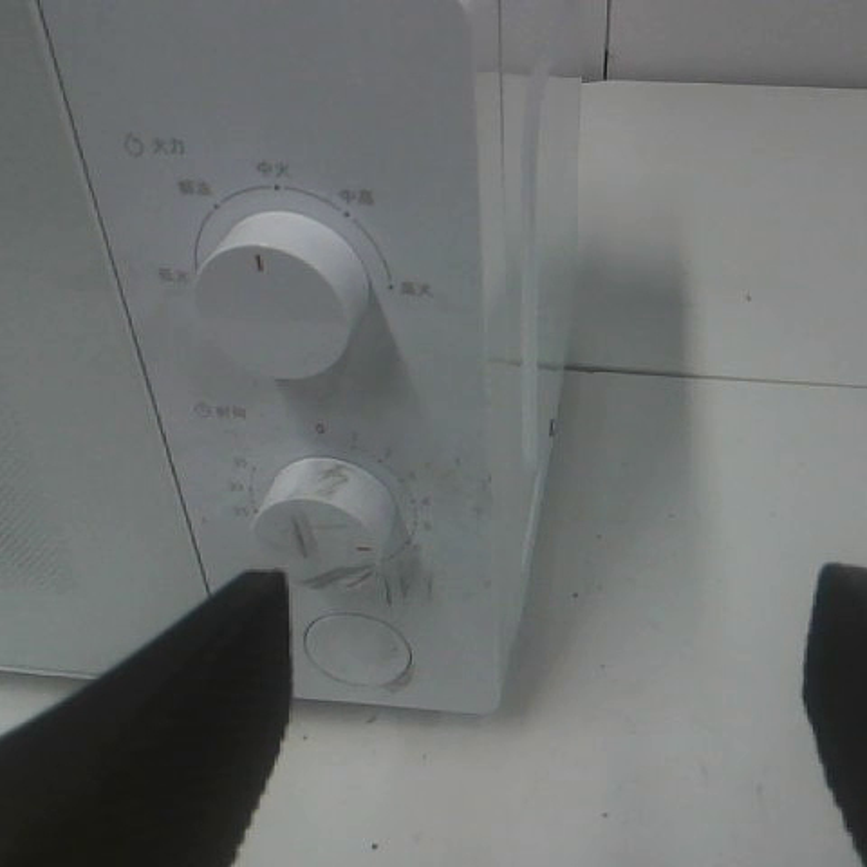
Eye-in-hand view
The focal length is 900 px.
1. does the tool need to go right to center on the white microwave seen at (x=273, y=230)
No
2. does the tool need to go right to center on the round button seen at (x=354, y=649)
No
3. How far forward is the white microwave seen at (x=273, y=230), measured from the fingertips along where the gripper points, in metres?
0.105 m from the fingertips.
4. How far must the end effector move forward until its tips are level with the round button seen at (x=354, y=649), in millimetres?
I'd say 148 mm.
